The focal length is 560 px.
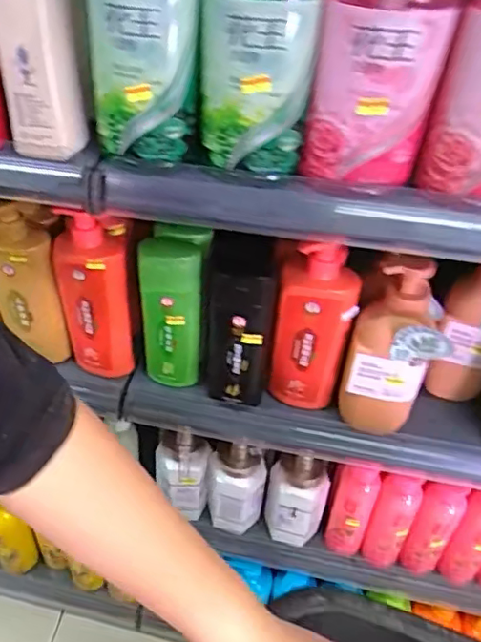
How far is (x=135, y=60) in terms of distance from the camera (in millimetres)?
454

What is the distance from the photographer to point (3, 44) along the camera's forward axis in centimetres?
45.9

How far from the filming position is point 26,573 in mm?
1156

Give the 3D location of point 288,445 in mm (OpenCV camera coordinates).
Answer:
(62, 163, 736)

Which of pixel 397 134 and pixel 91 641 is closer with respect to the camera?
pixel 397 134

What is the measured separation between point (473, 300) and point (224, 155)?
356 mm

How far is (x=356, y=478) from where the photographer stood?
33.12 inches

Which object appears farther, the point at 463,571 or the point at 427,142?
the point at 463,571

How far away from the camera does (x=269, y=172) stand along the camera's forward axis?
0.507m

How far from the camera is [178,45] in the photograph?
0.448 m

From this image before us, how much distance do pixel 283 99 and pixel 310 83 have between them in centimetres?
2.5

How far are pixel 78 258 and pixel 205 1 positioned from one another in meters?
0.325

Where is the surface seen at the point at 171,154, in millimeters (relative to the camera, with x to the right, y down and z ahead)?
(-64, -153, 508)

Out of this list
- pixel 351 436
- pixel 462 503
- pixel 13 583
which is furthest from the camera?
pixel 13 583

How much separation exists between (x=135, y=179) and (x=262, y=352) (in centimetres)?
25.8

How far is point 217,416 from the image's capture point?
0.748 metres

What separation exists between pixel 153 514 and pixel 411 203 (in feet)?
1.122

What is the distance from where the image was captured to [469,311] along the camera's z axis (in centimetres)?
68.1

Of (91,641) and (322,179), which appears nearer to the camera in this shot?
(322,179)

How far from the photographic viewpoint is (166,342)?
2.317ft

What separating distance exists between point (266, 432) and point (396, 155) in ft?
1.303

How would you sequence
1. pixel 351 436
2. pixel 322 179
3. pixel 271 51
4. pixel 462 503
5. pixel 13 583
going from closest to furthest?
pixel 271 51 < pixel 322 179 < pixel 351 436 < pixel 462 503 < pixel 13 583

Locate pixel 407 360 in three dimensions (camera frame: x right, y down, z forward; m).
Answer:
(0.184, 0.043, 0.634)
